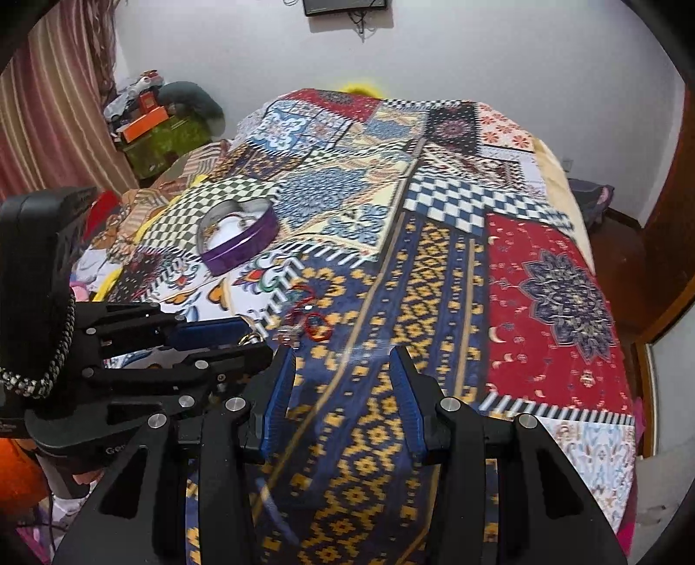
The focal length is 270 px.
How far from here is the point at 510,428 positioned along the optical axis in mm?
64

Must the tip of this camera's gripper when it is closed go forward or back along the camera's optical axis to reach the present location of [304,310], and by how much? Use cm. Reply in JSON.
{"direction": "forward", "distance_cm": 5.5}

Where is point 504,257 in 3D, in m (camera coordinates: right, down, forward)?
(0.154, -0.027, 0.213)

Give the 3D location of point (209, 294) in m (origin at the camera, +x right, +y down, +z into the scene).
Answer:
(-0.110, 0.006, 0.211)

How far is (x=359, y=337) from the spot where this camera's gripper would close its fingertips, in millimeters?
37

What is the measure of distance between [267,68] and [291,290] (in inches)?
61.68

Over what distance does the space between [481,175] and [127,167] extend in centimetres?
199.7

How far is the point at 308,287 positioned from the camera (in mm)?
199

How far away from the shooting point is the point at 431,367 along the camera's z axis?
0.150 metres

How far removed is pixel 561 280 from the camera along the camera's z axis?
18.3 centimetres

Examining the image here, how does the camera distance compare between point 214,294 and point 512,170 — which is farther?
point 512,170

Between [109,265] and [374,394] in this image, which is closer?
[374,394]

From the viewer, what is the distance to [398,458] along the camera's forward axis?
0.111 meters

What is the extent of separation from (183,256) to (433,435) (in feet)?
1.127

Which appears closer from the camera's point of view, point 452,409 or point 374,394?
point 452,409

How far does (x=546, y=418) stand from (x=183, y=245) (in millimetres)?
417

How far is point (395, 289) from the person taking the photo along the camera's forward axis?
18.9 centimetres

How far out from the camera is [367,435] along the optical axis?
4.67 inches

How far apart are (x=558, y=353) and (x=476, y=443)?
0.145 meters

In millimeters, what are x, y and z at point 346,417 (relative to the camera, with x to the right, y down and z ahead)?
(4, 65, 124)

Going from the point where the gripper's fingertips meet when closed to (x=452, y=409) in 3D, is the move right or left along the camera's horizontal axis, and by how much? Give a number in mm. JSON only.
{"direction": "right", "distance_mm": 35}

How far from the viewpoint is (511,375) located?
13.7 centimetres

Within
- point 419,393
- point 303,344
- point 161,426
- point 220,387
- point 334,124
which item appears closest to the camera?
point 161,426

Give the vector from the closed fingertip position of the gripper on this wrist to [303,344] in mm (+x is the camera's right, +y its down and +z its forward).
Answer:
(-23, 0, 37)

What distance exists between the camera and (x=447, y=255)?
0.729 ft

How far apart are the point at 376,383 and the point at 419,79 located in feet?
4.718

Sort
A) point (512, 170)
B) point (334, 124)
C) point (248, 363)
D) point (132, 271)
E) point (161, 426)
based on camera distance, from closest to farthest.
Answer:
point (161, 426) < point (248, 363) < point (132, 271) < point (512, 170) < point (334, 124)
